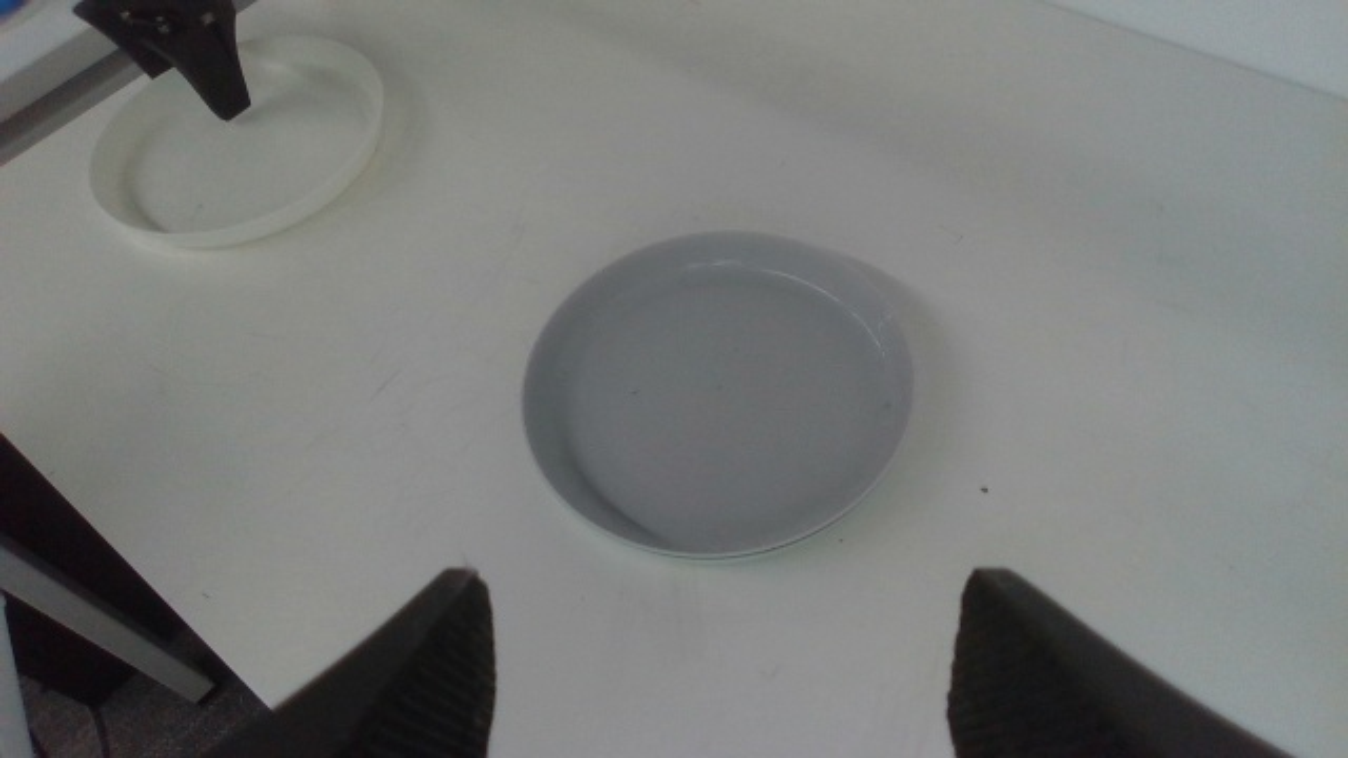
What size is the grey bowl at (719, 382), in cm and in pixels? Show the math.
Physical size ≈ 17.9 cm
Edges: (523, 394), (910, 394)
Size in the image = 910 - 523 = 387 px
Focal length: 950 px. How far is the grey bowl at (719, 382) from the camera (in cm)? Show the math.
Depth = focal length * physical size / size in the image = 950 * 17.9 / 387 = 43.9 cm
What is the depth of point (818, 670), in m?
0.372
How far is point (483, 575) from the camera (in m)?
0.413
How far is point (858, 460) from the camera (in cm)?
41.9
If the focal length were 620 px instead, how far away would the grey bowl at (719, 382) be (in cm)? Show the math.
Depth = focal length * physical size / size in the image = 620 * 17.9 / 387 = 28.7 cm
